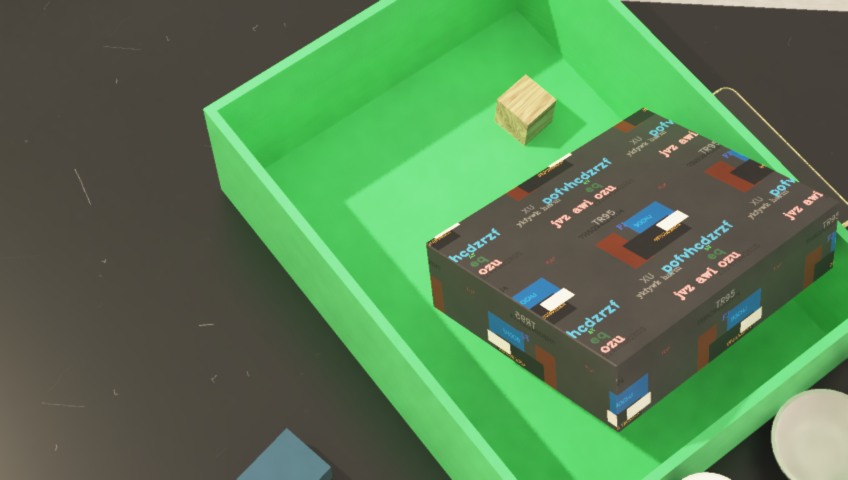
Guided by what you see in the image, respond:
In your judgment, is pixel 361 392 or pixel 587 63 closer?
pixel 361 392

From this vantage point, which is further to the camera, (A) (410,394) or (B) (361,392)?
(B) (361,392)

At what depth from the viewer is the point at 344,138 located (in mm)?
1141

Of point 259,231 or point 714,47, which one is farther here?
point 714,47

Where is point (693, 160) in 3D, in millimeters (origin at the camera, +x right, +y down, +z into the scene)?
(190, -56, 1005)

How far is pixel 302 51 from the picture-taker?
103.8 cm

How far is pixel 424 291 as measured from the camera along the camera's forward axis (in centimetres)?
108.3

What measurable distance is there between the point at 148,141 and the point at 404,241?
0.223 metres

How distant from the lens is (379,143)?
1.140 metres

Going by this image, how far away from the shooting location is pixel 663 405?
1.047m

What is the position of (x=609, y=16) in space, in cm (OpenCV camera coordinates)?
(14.0, -16.8, 107.5)

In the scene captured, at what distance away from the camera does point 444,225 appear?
1.109m

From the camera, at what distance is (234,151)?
1008 millimetres

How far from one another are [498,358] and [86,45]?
17.07 inches

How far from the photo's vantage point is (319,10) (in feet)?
3.935

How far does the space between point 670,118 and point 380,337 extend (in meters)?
0.297

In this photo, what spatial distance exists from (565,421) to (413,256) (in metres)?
0.173
